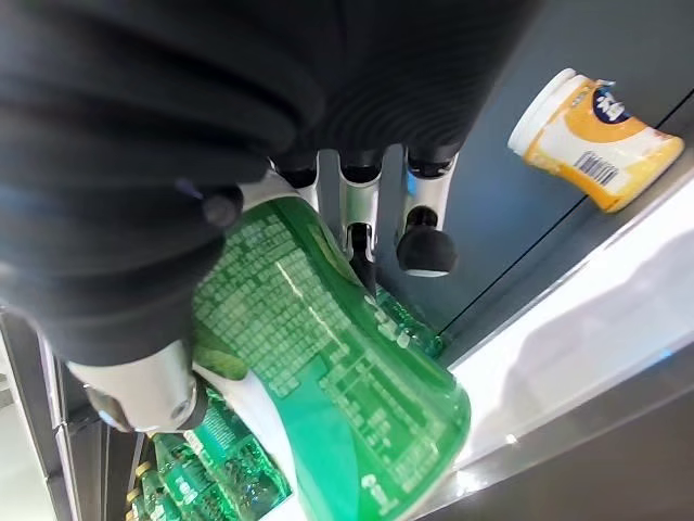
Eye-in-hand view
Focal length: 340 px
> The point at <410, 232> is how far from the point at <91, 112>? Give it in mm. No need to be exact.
It's about 101 mm.
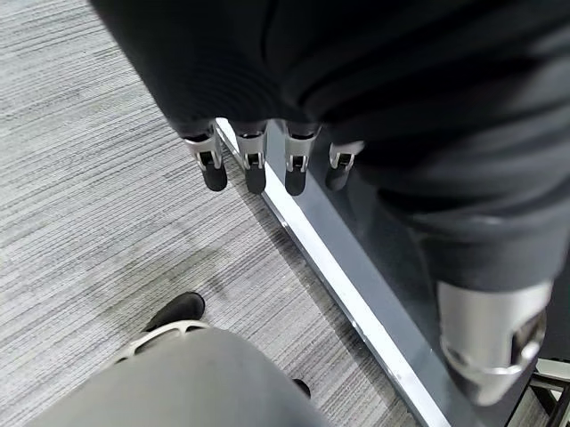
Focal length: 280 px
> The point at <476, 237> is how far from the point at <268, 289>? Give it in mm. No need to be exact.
It's about 567 mm.
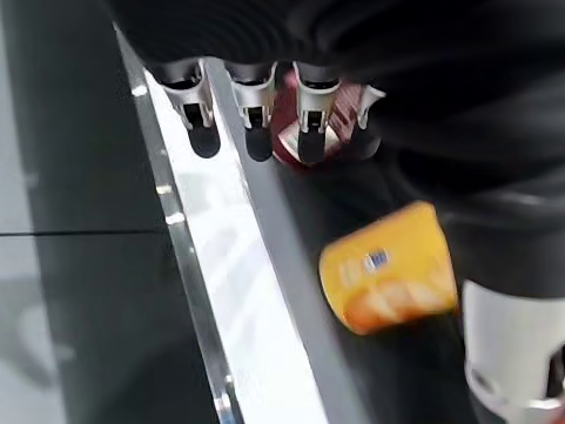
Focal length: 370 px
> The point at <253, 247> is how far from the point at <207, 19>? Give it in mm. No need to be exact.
It's about 122 mm.
